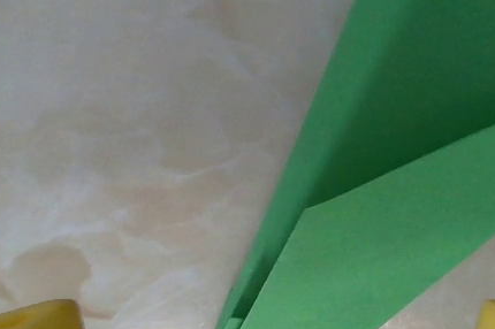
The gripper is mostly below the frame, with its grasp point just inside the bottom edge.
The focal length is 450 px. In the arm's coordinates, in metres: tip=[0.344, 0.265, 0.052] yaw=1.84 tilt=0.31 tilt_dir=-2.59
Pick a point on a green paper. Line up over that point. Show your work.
Green paper: pixel (367, 250)
Where the gripper would land: (289, 268)
Error right in the image ≈ 0.020 m
Error up in the image ≈ 0.007 m
Image right, in the arm's axes = (cos(yaw), sin(yaw)) = (cos(1.84), sin(1.84)) = (-0.266, 0.964)
Image up, in the arm's axes = (-sin(yaw), cos(yaw)) = (-0.964, -0.266)
Move = error right × image right + error up × image up = 0.020 × (-0.266, 0.964) + 0.007 × (-0.964, -0.266) = (-0.012, 0.017) m
Target = tip + move = (0.344, 0.265) + (-0.012, 0.017) = (0.332, 0.282) m
Distance to move = √((-0.012)² + 0.017²) = 0.021 m
Lined up to begin with (within 0.02 m)? 0.021 ≥ 0.02, so no
